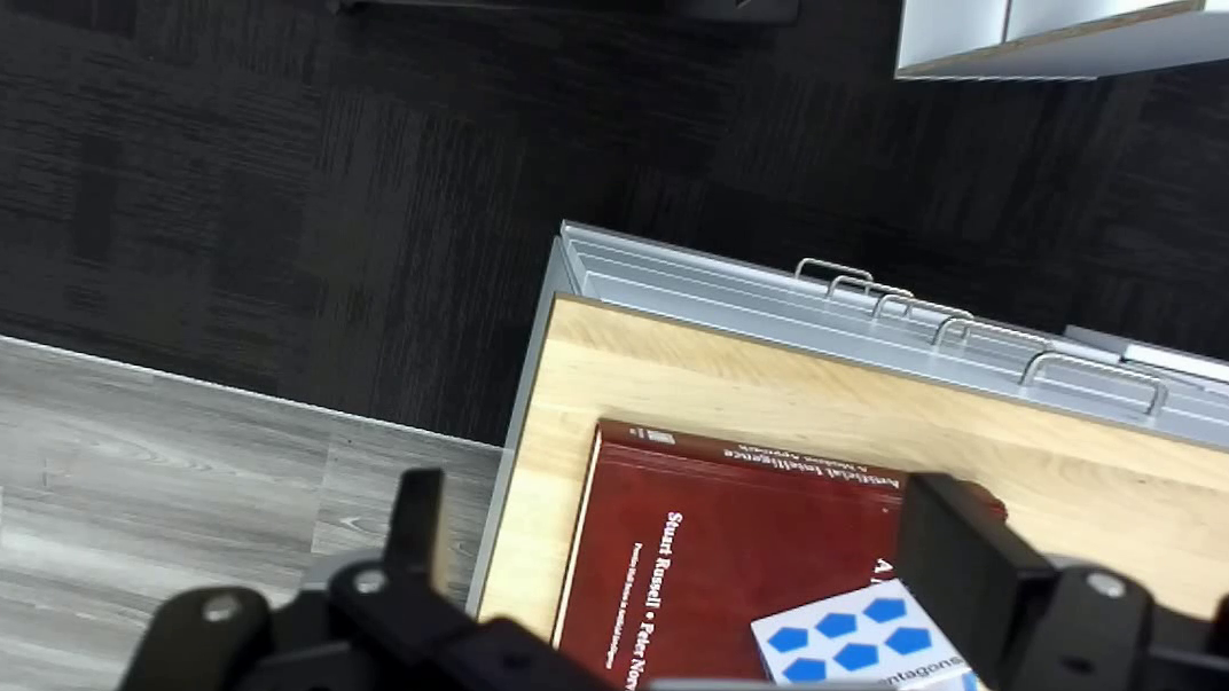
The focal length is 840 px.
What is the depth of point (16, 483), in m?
1.486
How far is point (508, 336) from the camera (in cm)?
138.5
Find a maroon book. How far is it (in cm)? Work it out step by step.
Pixel: (734, 531)
Opposite edges: (573, 548), (837, 594)
Size in pixels = √((837 − 573)² + (594 − 548)²) = 268 px
Physical size ≈ 16.1 cm
Distance from the camera = focal length × physical size / size in pixels = 840 × 16.1 / 268 = 50.5 cm
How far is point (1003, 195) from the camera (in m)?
1.312
